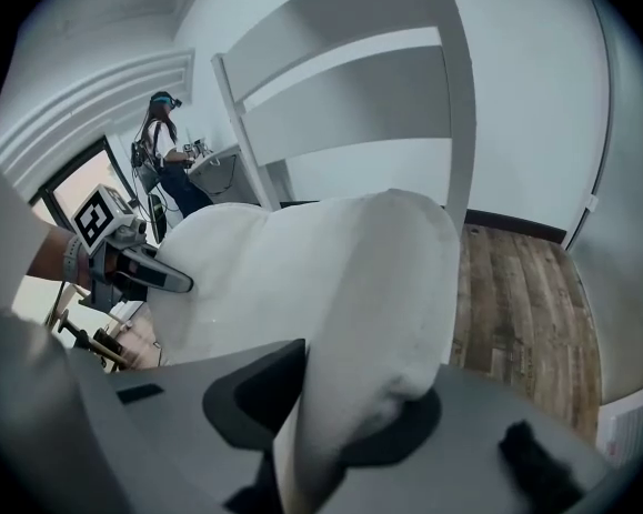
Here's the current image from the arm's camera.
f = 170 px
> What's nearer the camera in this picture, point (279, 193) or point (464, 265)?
Point (464, 265)
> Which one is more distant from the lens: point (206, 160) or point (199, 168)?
Point (199, 168)
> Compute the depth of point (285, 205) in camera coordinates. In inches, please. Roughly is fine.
73 inches
